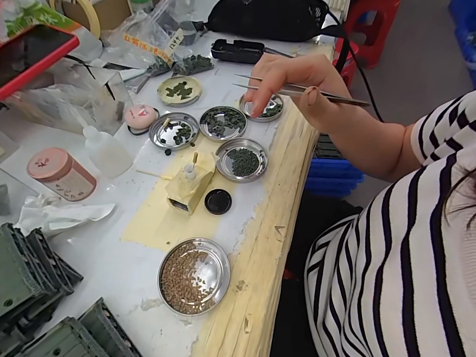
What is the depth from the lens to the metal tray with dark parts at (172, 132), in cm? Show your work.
Opposite edges: (148, 131), (199, 131)
Physical size across the line of sight ≈ 8.4 cm
Size in pixels = 199 − 148 = 51 px
Focal length ≈ 220 px
Distance from the camera = focal length × physical size / size in pixels = 220 × 8.4 / 51 = 36.2 cm
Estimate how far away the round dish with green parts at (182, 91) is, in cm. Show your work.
Opposite edges: (157, 91), (202, 91)
Physical size across the line of sight ≈ 8.6 cm
Size in pixels = 202 − 157 = 45 px
Distance from the camera = focal length × physical size / size in pixels = 220 × 8.6 / 45 = 42.0 cm
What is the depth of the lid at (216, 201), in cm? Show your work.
Opposite edges: (204, 201), (231, 201)
Physical size across the line of sight ≈ 3.8 cm
Size in pixels = 231 − 204 = 27 px
Distance from the camera = focal length × physical size / size in pixels = 220 × 3.8 / 27 = 31.0 cm
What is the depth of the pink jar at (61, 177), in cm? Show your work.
Opposite edges: (34, 154), (92, 192)
Physical size across the line of sight ≈ 9.0 cm
Size in pixels = √((92 − 34)² + (192 − 154)²) = 69 px
Distance from the camera = focal length × physical size / size in pixels = 220 × 9.0 / 69 = 28.7 cm
